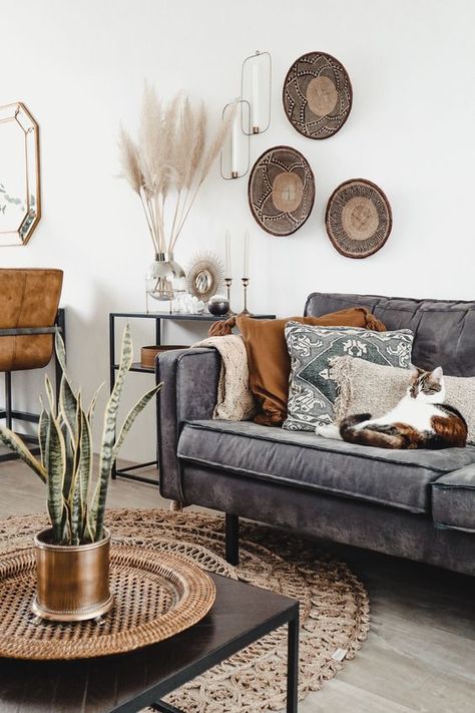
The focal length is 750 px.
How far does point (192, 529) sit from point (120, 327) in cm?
153

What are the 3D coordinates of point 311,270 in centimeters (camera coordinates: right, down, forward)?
(33, -38, 335)

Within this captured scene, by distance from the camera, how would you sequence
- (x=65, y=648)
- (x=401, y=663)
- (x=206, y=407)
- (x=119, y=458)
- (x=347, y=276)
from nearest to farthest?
(x=65, y=648) < (x=401, y=663) < (x=206, y=407) < (x=347, y=276) < (x=119, y=458)

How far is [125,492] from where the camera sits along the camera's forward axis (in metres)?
3.41

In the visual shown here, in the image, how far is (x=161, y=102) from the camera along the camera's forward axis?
372cm

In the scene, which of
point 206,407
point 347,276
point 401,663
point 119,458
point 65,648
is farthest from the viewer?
point 119,458

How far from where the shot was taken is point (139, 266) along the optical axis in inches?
155

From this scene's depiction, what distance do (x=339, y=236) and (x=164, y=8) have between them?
4.99 feet

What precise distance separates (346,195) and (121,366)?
2.13 m

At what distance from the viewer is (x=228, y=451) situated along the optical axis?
2.40 meters

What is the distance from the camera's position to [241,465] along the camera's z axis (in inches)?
92.8

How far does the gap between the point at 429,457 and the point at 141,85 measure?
2.64 m

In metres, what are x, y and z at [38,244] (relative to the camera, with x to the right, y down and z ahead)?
(-1.17, -0.66, 4.45)

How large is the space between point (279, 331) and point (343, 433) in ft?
1.91

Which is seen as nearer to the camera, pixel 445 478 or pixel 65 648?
pixel 65 648

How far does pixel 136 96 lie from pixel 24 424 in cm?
206

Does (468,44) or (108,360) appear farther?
(108,360)

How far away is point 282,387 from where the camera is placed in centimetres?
268

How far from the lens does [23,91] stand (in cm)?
442

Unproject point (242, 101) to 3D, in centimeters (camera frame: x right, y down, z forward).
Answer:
(2, -117, 347)

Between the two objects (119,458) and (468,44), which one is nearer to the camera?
(468,44)

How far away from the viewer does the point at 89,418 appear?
1305mm

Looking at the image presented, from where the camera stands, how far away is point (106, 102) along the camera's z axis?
13.1 feet
